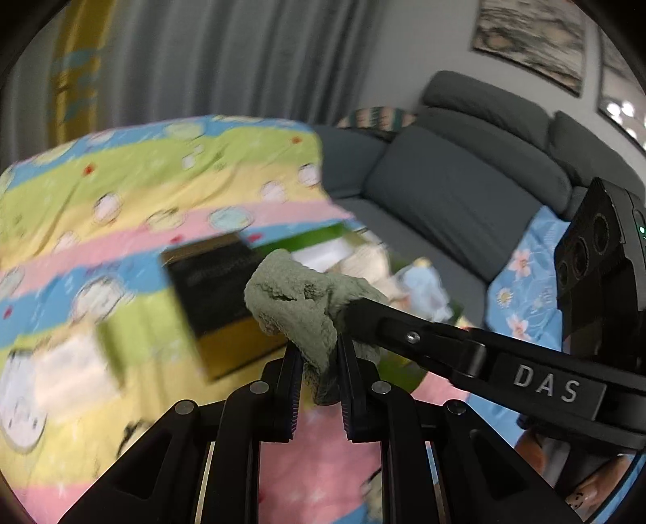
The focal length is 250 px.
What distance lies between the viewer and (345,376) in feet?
0.276

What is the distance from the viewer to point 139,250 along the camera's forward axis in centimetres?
35.9

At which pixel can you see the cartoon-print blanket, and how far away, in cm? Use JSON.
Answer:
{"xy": [121, 194], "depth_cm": 39.1}

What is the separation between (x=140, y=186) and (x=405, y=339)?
0.582 metres

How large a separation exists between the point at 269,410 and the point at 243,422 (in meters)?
0.013

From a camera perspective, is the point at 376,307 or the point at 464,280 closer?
the point at 376,307

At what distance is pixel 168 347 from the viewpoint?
0.827 feet

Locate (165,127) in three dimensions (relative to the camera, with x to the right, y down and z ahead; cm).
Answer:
(-38.5, -36.7, 44.9)

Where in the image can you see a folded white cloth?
(73, 363)

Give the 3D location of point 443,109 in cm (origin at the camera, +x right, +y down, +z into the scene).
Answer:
(48.3, -65.2, 72.6)

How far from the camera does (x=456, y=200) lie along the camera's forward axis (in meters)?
0.636

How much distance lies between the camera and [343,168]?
0.768 m

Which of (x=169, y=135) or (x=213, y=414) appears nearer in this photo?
(x=213, y=414)

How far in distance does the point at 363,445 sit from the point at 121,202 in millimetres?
613

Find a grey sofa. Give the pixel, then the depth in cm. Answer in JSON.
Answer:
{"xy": [464, 177], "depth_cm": 63.4}

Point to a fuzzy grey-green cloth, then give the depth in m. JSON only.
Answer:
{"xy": [299, 306], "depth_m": 0.109}

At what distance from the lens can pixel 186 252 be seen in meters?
0.261

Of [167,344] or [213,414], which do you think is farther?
[167,344]

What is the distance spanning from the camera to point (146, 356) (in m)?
0.231

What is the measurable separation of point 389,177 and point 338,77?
731mm

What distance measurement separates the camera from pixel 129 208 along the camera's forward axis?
1.356ft
